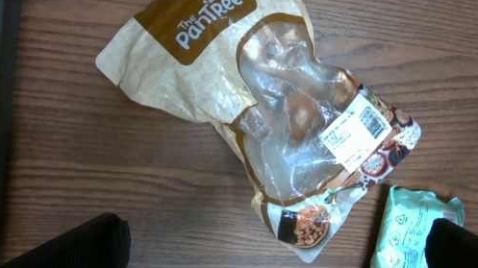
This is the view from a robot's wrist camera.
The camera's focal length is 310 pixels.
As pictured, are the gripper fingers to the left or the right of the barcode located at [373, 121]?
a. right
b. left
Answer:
b.
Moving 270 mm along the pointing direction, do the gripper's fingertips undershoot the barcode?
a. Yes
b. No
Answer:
b.
